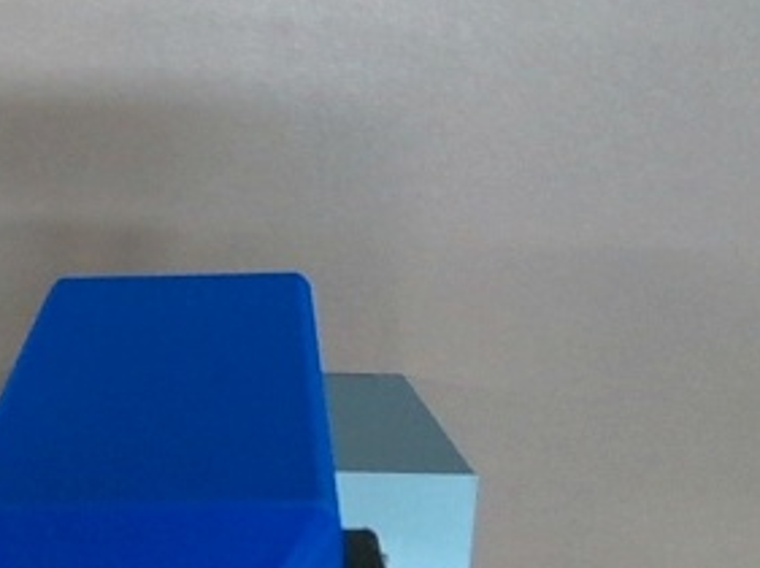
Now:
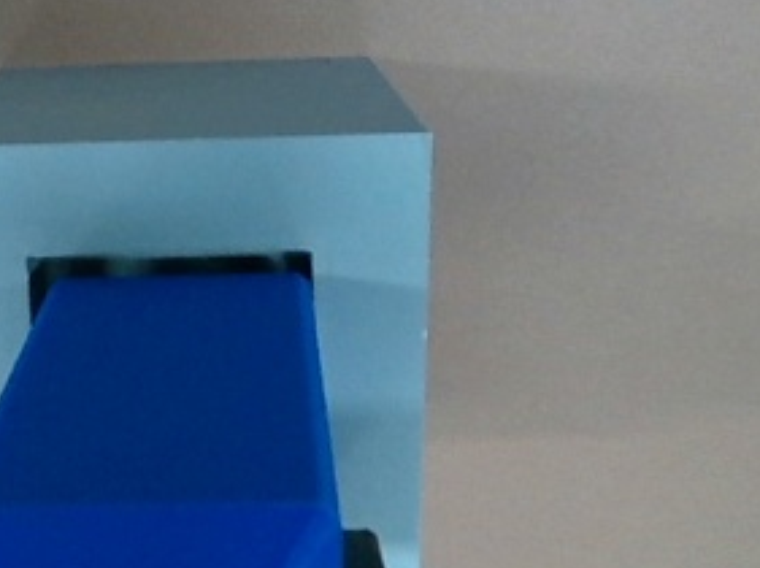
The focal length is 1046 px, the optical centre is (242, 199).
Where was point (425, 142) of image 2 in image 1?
[467, 479]
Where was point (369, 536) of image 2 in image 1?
on the gripper
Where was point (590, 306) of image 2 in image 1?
out of view
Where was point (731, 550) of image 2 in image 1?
out of view
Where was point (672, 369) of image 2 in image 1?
out of view
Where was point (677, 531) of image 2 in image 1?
out of view
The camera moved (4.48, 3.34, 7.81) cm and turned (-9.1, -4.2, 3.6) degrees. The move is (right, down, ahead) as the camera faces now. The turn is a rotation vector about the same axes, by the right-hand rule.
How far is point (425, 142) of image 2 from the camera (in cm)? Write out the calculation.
In image 1: (467, 479)
Lens distortion: small
Without the rotation = (467, 479) rotated by (9.1, 4.2, -3.6) degrees = (553, 294)
Shift in y = 294 - 142 = 152 px
Pixels from centre = 294 - 199 = 95 px
Depth = (focal length × move down - pixels from centre × move ahead) / shift = (1046 × 3.34 - 95 × 7.81) / 152 = (3493.64 - 741.95) / 152 = 2751.69 / 152 = 18.1 cm
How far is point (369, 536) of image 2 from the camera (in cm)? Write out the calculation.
In image 1: it moves with the camera, so can't triangulate
Depth ≈ 14.4 cm
